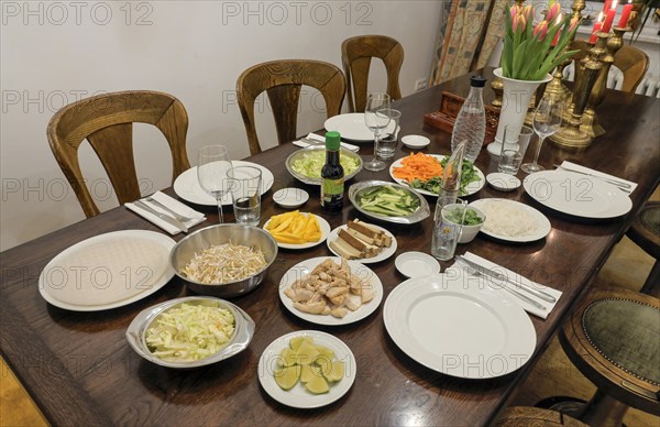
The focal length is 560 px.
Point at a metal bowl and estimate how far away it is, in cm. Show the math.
Location: (221, 354)
Edges: (125, 334), (253, 329)
Apparent size = sqrt((253 - 125)^2 + (334 - 329)^2) = 128 px
Physical size: about 21.8 cm
Distance from the camera = focal length * physical size / apparent size = 560 * 21.8 / 128 = 95.4 cm
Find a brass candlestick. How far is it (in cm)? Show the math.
Location: (601, 83)
Edges: (589, 134), (615, 28)
Apparent size = sqrt((615 - 589)^2 + (134 - 28)^2) = 109 px
Physical size: about 37.3 cm
Distance from the camera = focal length * physical size / apparent size = 560 * 37.3 / 109 = 191.6 cm
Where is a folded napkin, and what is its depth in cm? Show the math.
Location: (512, 286)
Edges: (463, 256), (552, 308)
Apparent size = sqrt((552 - 463)^2 + (308 - 256)^2) = 103 px
Physical size: about 21.2 cm
Distance from the camera = focal length * physical size / apparent size = 560 * 21.2 / 103 = 115.3 cm
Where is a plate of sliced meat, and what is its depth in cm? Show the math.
Location: (330, 291)
Edges: (279, 288), (382, 293)
Apparent size = sqrt((382 - 279)^2 + (293 - 288)^2) = 103 px
Physical size: about 19.8 cm
Distance from the camera = focal length * physical size / apparent size = 560 * 19.8 / 103 = 107.7 cm
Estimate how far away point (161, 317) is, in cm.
97.8
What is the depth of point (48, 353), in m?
0.976
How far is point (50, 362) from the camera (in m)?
0.961
